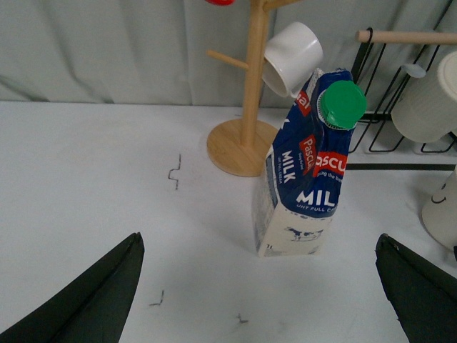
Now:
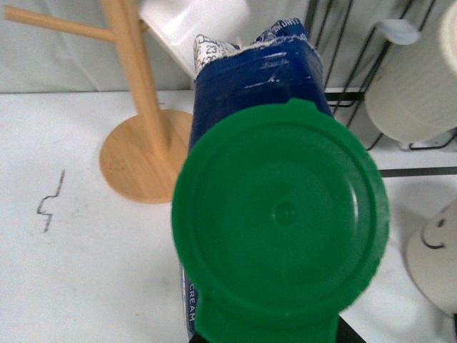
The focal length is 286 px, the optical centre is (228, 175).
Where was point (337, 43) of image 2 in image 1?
[371, 78]
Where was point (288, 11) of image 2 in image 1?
[338, 57]
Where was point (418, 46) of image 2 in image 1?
[426, 79]
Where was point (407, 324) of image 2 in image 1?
[423, 253]
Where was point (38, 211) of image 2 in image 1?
[169, 177]
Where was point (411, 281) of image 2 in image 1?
[425, 231]
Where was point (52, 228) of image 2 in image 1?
[180, 188]
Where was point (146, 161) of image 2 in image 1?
[239, 149]
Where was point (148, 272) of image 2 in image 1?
[250, 216]
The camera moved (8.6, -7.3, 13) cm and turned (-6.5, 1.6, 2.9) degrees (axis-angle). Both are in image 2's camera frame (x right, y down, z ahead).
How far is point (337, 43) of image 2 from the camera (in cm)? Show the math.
In image 1: (371, 78)
Lens distortion: small
Without the rotation = (371, 78) rotated by (6.5, -1.6, -2.9) degrees = (362, 35)
Disparity in x = 362 - 337 = 25 px
Pixels from centre = 362 - 228 = 134 px
Depth = (focal length * move right - pixels from centre * move ahead) / disparity = (286 * 8.6 - 134 * 13) / 25 = (2459.6 - 1742) / 25 = 717.6 / 25 = 28.7 cm
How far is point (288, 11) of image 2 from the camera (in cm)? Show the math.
In image 1: (338, 57)
Lens distortion: small
Without the rotation = (338, 57) rotated by (6.5, -1.6, -2.9) degrees = (328, 13)
Disparity in x = 328 - 288 = 40 px
Pixels from centre = 328 - 228 = 100 px
Depth = (focal length * move right - pixels from centre * move ahead) / disparity = (286 * 8.6 - 100 * 13) / 40 = (2459.6 - 1300) / 40 = 1159.6 / 40 = 29.0 cm
